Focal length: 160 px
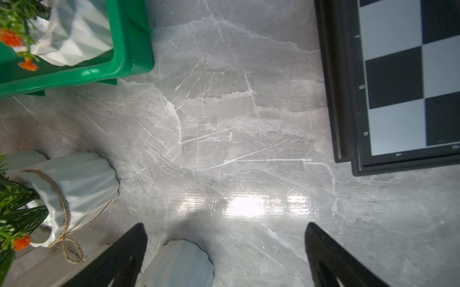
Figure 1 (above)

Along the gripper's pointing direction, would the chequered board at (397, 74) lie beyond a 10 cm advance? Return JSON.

{"answer": false}

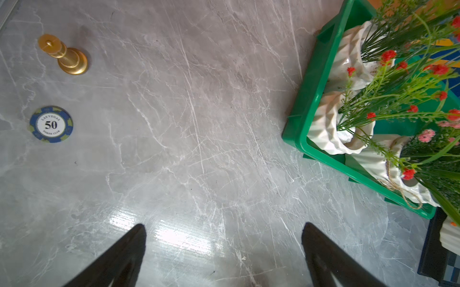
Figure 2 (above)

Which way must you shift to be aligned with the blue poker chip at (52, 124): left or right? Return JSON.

{"answer": "left"}

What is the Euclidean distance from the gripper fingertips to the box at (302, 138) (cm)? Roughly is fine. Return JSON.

{"answer_cm": 18}

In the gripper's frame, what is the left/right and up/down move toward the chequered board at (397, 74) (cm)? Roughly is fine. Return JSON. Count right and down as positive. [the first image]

{"right_cm": 13, "down_cm": -8}

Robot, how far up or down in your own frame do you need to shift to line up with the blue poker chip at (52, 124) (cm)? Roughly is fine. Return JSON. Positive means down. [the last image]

{"down_cm": -2}

